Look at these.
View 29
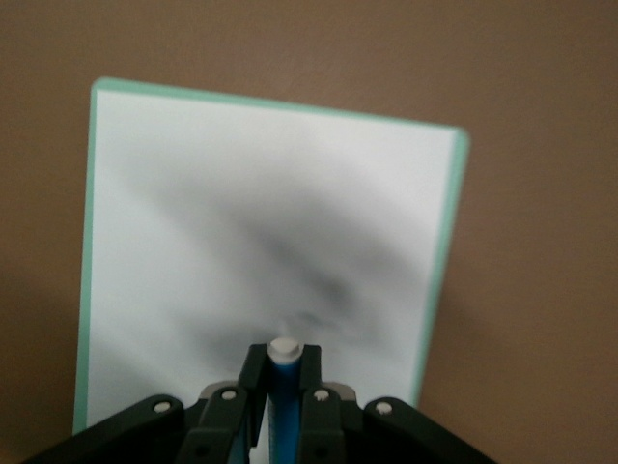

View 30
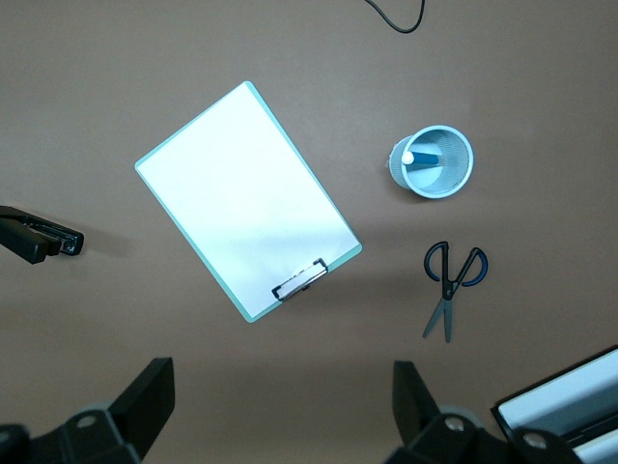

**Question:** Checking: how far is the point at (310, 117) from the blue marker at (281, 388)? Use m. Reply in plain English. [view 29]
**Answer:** The distance from the point at (310, 117) to the blue marker at (281, 388) is 0.14 m.

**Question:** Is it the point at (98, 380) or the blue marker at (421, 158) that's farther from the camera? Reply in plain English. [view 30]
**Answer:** Between the point at (98, 380) and the blue marker at (421, 158), the greater distance from the camera belongs to the point at (98, 380).

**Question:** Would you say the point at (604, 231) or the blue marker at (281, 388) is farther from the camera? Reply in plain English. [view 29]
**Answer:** When the point at (604, 231) and the blue marker at (281, 388) are compared by camera distance, the farther is the point at (604, 231).

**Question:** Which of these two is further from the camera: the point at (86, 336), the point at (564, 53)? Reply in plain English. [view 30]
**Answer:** Of the point at (86, 336) and the point at (564, 53), the more distant from the viewpoint is the point at (86, 336).

